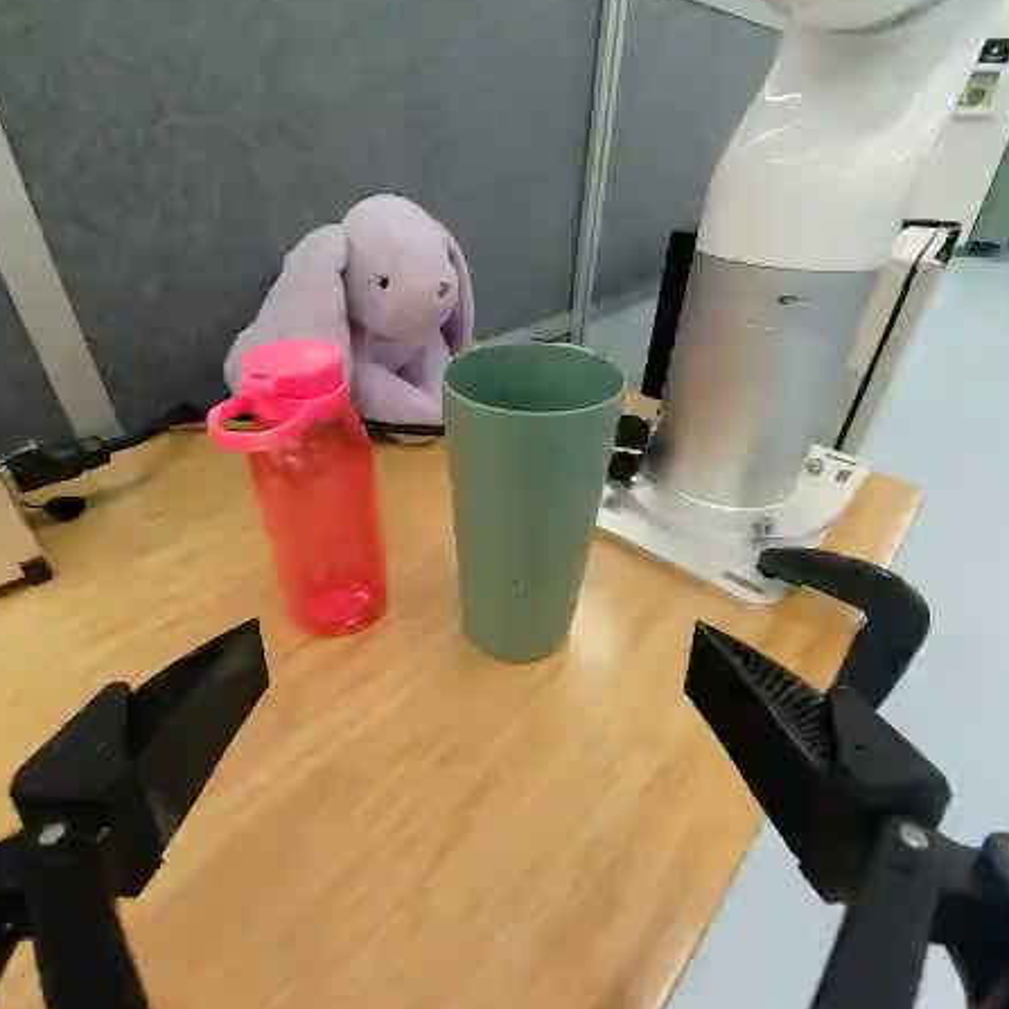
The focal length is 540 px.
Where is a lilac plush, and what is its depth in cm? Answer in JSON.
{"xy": [375, 285], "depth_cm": 44.5}
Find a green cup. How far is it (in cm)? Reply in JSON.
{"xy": [511, 581], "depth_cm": 27.6}
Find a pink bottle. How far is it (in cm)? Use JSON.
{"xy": [290, 416], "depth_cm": 25.1}
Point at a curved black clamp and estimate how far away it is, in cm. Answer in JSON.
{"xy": [897, 615], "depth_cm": 32.5}
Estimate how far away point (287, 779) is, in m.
0.261
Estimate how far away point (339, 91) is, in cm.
57.5
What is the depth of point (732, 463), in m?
0.395
